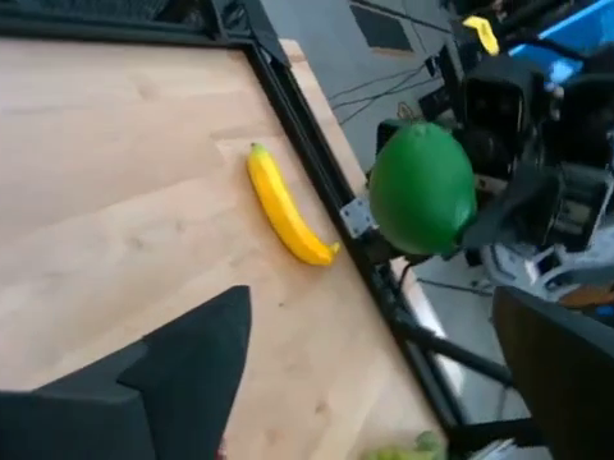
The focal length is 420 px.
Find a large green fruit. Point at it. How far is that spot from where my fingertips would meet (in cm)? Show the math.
Where the fingertips would meet: pixel (370, 306), depth ≈ 11.0 cm
Large green fruit: pixel (421, 180), depth ≈ 23.6 cm
Ahead = object depth - fingertip depth = 23.6 - 11.0 = 12.6 cm
Right of the fingertips ≈ 4.1 cm
Down from the fingertips ≈ -4.9 cm
Total distance = √(ahead² + right² + down²) = √(12.6² + 4.1² + (-4.9)²) = 14.1 cm
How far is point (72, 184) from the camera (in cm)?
34.6
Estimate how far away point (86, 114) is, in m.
0.378
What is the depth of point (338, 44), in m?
3.150
